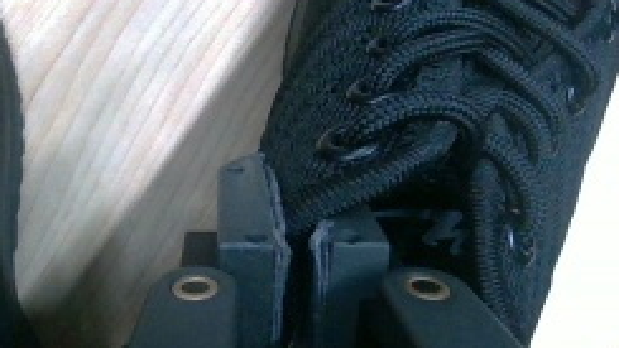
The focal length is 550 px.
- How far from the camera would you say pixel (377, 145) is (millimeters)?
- 99 millimeters
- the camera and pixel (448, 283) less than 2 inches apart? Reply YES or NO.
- NO
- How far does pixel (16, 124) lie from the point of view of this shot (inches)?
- 6.9 inches
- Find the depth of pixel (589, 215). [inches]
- 8.5 inches
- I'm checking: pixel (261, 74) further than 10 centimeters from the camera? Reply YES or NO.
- YES
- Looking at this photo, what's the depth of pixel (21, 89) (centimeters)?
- 18.6 centimeters
